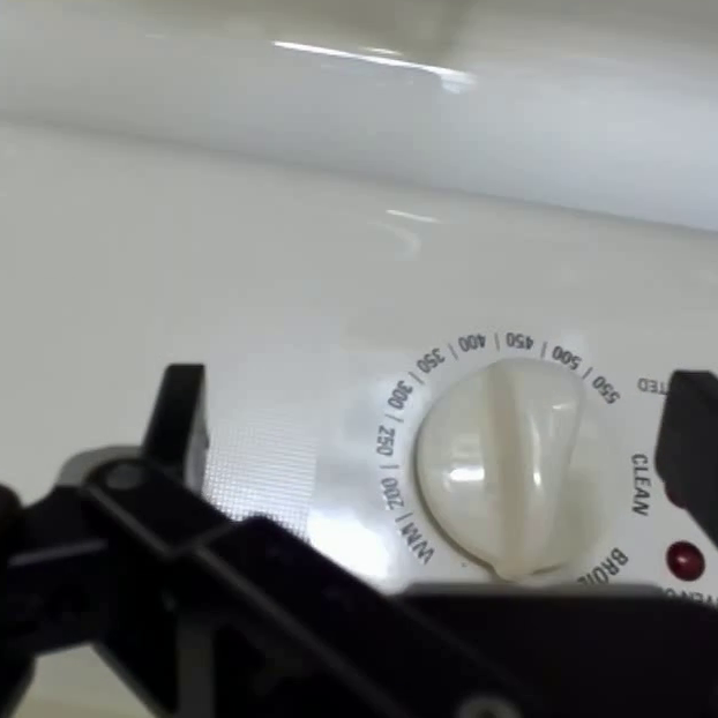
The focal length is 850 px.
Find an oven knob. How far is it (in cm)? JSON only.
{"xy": [499, 432], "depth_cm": 21.1}
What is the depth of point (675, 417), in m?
0.153
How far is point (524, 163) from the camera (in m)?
0.355
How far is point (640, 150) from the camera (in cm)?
36.0
